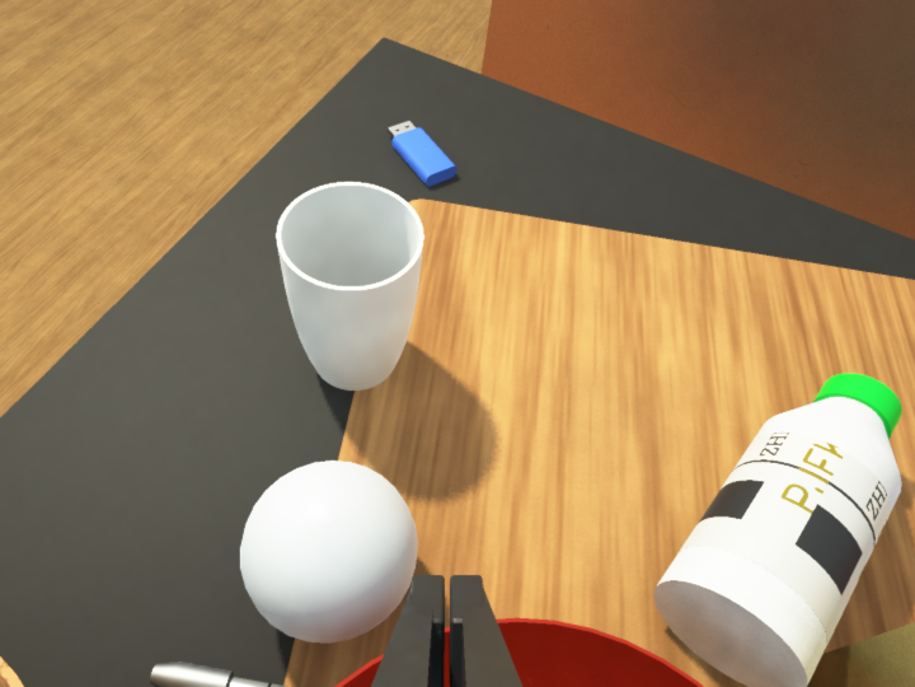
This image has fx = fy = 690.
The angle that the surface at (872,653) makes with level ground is 90 degrees.
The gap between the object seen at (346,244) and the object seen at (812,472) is 13 centimetres.
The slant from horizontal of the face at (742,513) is 46 degrees.
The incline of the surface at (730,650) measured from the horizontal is 90 degrees.
